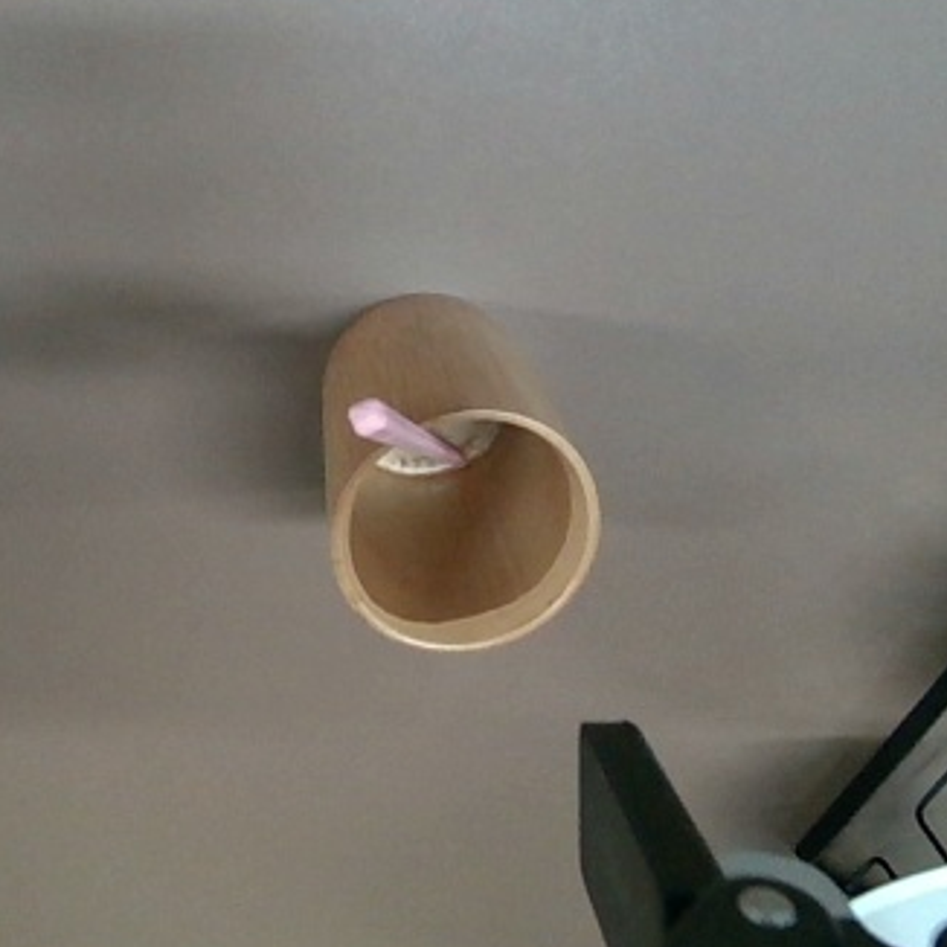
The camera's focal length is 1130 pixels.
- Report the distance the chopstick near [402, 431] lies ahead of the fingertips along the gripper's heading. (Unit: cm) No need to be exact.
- approx. 16 centimetres
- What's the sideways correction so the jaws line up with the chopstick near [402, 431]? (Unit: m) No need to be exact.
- 0.03 metres right
